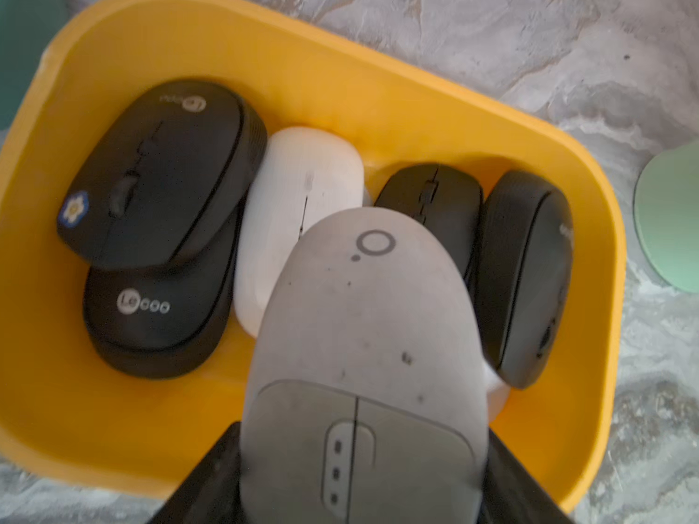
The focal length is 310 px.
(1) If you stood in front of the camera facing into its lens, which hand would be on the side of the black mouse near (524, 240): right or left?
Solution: left
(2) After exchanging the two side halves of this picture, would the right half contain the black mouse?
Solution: no
